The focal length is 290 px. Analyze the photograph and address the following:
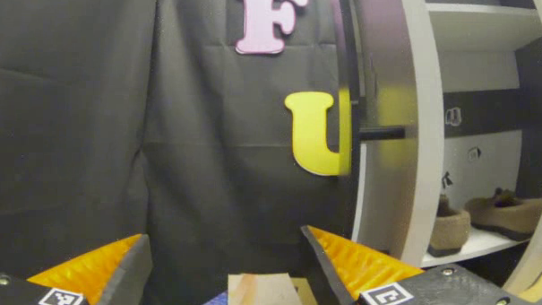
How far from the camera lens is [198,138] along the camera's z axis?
102.1 centimetres

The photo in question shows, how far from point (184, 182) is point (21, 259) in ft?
2.152

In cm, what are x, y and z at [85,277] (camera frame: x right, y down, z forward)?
(-7.3, 6.8, 9.6)

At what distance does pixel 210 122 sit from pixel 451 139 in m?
0.792

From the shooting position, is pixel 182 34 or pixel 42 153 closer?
pixel 42 153

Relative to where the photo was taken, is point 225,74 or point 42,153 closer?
point 42,153

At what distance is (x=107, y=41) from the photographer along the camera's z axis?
774 mm

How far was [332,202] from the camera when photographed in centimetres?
101.4

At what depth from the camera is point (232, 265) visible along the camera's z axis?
1037 mm

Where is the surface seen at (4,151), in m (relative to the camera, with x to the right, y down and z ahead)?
(-0.626, 0.045, 0.474)

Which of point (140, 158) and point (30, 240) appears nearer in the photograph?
point (30, 240)

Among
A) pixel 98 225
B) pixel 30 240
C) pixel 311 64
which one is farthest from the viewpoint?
pixel 311 64

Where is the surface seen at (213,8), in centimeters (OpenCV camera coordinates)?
(-21.8, -65.6, 100.7)

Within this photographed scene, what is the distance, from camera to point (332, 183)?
101.1 cm

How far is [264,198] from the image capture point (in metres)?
1.023

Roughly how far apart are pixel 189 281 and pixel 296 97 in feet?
3.017

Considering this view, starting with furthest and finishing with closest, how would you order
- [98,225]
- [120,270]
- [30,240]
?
[98,225] > [30,240] > [120,270]

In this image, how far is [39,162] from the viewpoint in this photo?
22.94 inches

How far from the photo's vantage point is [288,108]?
1.015m

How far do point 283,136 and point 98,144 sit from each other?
624 mm

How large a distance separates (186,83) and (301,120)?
45.6 cm

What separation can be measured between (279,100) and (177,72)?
411mm

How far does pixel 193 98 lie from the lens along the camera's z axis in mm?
1018
